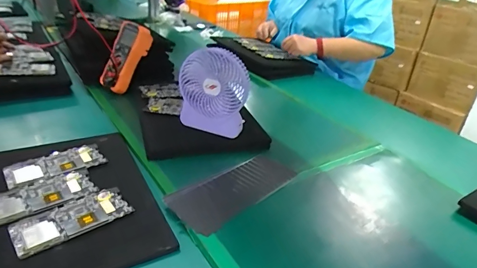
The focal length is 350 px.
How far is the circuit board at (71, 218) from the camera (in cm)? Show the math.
Edges: (12, 243), (123, 198)
Real size ≈ 17.5 cm
Size in pixels = √((123 − 12)² + (243 − 198)²) = 120 px
Distance from the camera = focal length × real size / size in pixels = 350 × 17.5 / 120 = 51.0 cm
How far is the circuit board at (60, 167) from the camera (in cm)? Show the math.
Edges: (4, 178), (100, 152)
Real size ≈ 17.4 cm
Size in pixels = √((100 − 4)² + (178 − 152)²) = 99 px
Distance from the camera = focal length × real size / size in pixels = 350 × 17.4 / 99 = 61.5 cm
